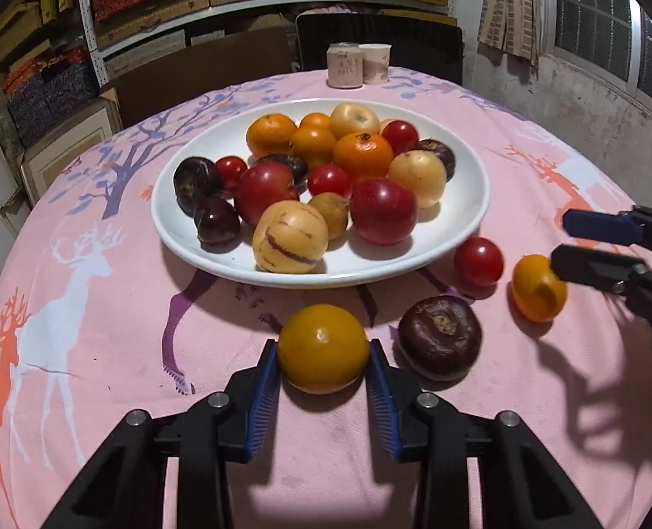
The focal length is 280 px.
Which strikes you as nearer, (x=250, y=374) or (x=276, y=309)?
(x=250, y=374)

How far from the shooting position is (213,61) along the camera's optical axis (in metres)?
0.94

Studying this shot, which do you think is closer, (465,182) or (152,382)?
(152,382)

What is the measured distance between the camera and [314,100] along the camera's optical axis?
0.28m

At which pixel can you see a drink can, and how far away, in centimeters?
(345, 68), 41.4 centimeters

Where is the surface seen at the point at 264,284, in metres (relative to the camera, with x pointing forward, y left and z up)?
(0.119, 0.027, -0.008)

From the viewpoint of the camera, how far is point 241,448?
2.38 inches

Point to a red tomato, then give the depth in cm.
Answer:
(479, 261), 13.5 cm

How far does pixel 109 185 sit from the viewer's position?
0.28 m

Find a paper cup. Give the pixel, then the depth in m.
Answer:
(375, 63), 0.432 m

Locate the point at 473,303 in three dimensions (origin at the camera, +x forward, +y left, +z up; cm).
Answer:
(14.3, -8.4, -2.1)

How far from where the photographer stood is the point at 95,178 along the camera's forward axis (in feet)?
0.99

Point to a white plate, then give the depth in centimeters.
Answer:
(467, 184), 18.3 centimeters

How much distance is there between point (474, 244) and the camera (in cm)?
14.1

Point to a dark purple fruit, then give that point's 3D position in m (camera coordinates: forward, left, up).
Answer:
[440,336], at (0.112, -0.050, -0.031)

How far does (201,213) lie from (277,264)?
6.6 cm

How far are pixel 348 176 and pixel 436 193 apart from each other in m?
0.06

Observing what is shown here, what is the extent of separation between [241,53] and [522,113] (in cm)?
147.2

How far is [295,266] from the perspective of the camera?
0.416 ft

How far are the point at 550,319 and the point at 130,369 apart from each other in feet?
0.79

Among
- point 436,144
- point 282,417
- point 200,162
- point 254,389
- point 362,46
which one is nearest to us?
point 254,389

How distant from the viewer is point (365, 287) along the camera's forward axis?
15.5 cm
